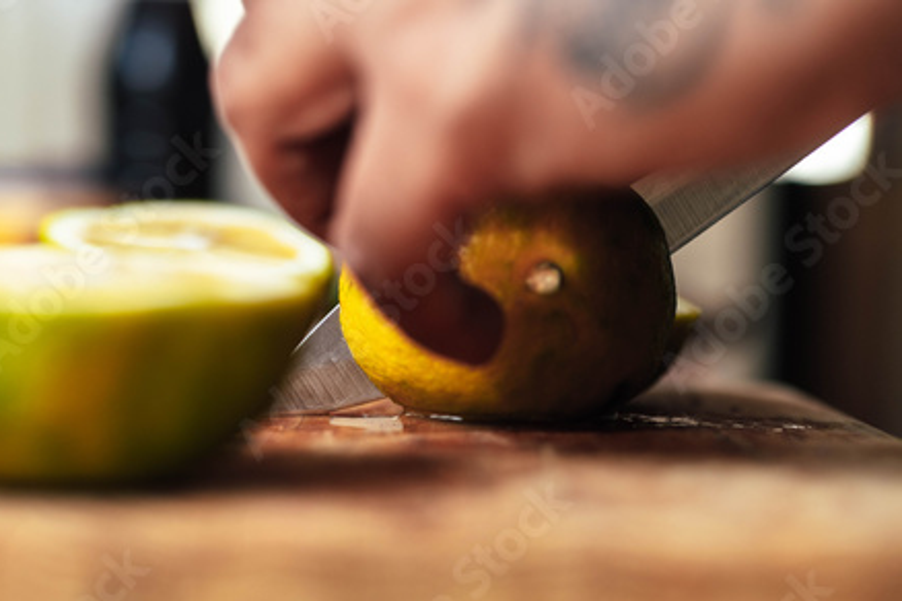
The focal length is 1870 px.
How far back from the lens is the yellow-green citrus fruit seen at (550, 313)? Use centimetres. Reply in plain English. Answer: The distance from the camera to the yellow-green citrus fruit seen at (550, 313) is 39.1 centimetres.
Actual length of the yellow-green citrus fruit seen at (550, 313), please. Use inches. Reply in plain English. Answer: Based on the photo, the length of the yellow-green citrus fruit seen at (550, 313) is estimated at 2.7 inches.
